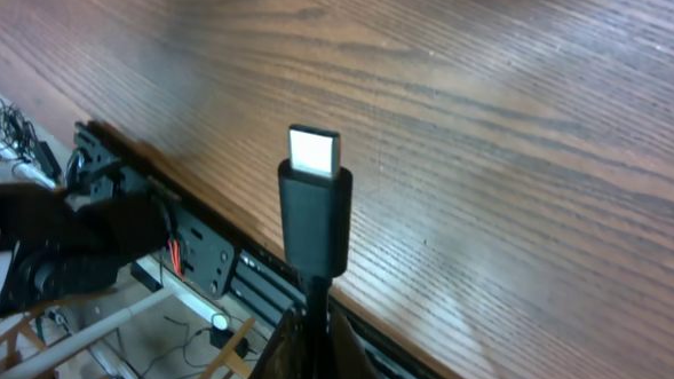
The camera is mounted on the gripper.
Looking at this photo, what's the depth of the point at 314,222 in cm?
8.0cm
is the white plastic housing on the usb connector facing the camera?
The connector's housing is black, not white.
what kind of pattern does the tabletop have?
It has a streaky wood grain with darker lines running across it.
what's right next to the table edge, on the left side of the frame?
a black metal rail or frame with holes
